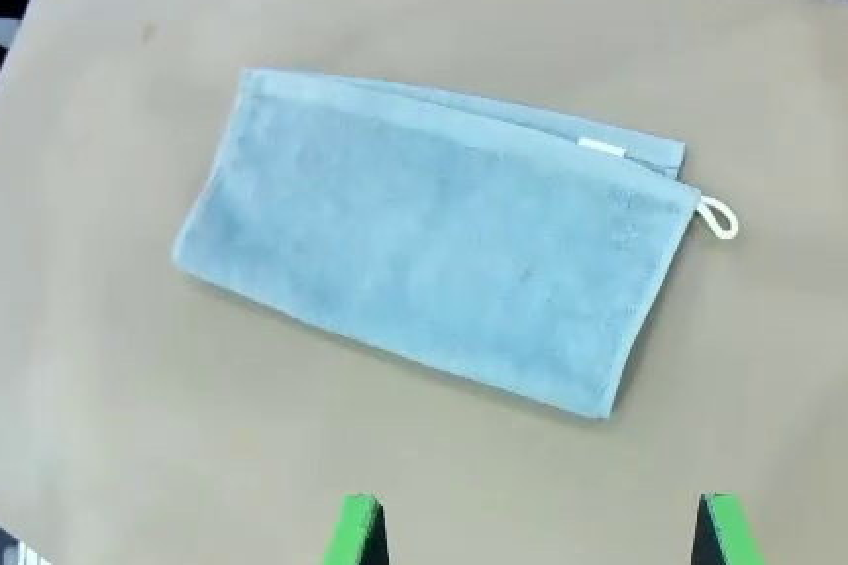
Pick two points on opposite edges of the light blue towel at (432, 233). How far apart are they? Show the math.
True size ≈ 18.0 cm
Opposite edges: (395, 351), (476, 99)
Apparent size = √((476 - 395)² + (351 - 99)²) = 265 px
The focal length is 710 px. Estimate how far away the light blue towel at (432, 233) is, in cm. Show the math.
Depth = focal length · true size / apparent size = 710 · 18.0 / 265 = 48.2 cm
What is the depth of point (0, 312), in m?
0.577
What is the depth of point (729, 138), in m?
0.424
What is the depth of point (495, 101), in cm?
46.2
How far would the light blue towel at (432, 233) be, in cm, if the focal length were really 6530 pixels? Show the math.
Depth = focal length · true size / apparent size = 6530 · 18.0 / 265 = 443.5 cm
